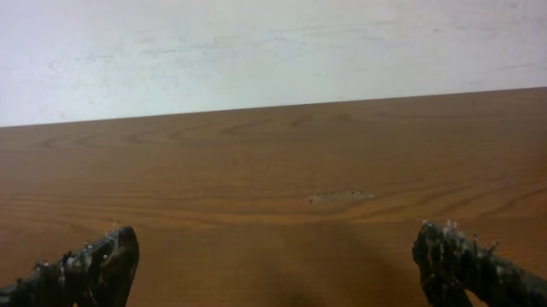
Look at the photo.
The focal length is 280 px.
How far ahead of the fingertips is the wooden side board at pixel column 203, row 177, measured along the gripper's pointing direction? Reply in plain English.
Projected onto the approach axis, the distance from the fingertips to the wooden side board at pixel column 203, row 177 comes to 29.2 centimeters.
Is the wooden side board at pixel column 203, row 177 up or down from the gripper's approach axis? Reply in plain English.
For pointing at the wooden side board at pixel column 203, row 177, the required vertical shift in the gripper's own frame is down.
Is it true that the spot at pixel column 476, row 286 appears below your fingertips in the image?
Yes.
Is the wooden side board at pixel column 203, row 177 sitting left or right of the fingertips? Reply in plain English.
Compared with the jaws, the wooden side board at pixel column 203, row 177 is off to the left.
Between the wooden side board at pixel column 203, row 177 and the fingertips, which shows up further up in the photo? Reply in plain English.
The wooden side board at pixel column 203, row 177 is further up in the photo.
